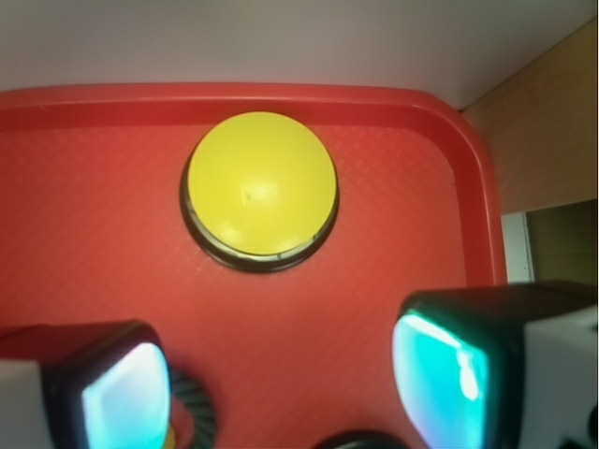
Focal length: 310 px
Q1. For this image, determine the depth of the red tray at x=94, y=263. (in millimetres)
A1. 164 mm

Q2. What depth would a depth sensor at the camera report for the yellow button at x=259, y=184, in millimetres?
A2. 141 mm

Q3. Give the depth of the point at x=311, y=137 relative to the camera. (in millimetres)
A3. 151 mm

